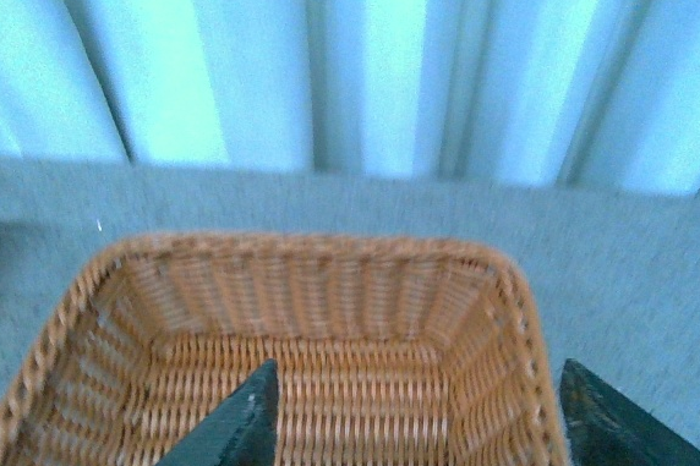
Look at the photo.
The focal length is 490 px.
The left/right gap between the gripper fingers and the brown basket at (421, 440) measures 18 millimetres right.
Seen from the camera, the brown basket at (421, 440) lies at a depth of 254 millimetres.
